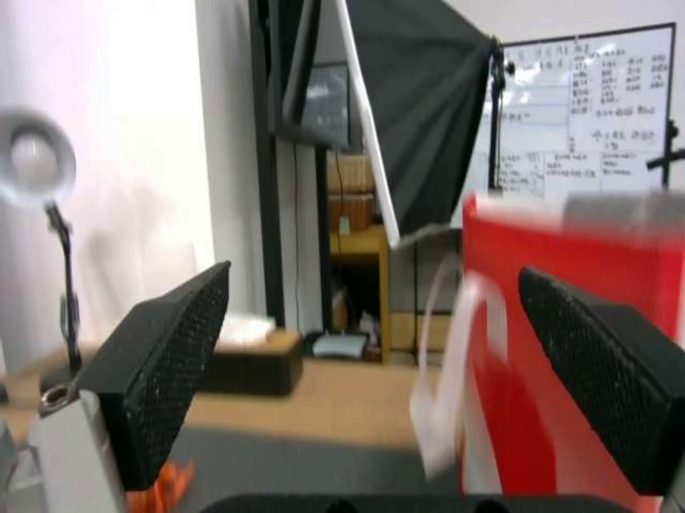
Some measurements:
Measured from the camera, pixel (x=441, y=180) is 1101 mm away.
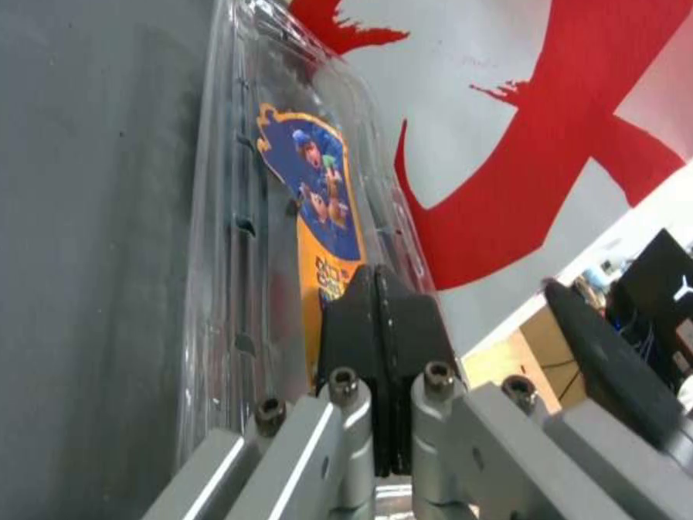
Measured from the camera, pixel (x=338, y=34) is 320 mm away.
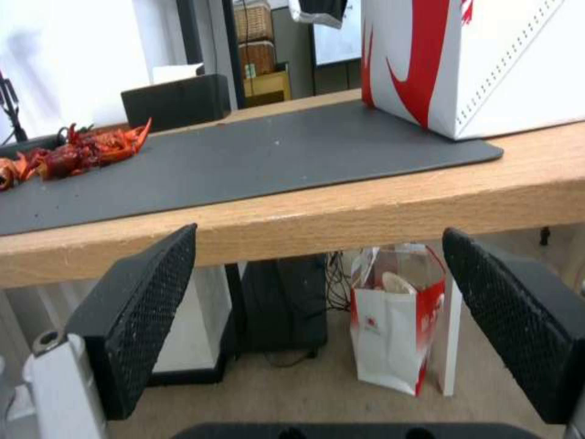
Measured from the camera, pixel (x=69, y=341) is 64 mm away.
